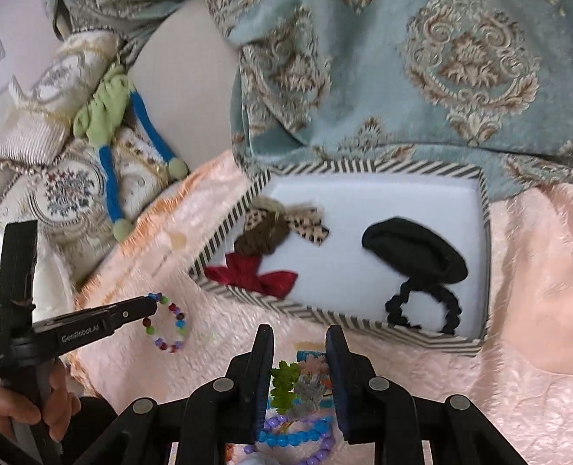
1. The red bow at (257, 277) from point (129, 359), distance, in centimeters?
approximately 22.0 cm
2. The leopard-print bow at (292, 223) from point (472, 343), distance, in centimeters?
approximately 25.4 cm
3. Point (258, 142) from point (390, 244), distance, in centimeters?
approximately 36.1 cm
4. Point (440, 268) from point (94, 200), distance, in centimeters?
approximately 83.9 cm
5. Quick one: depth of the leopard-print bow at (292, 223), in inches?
approximately 13.7 in
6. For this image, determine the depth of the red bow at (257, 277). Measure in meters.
approximately 0.305 m
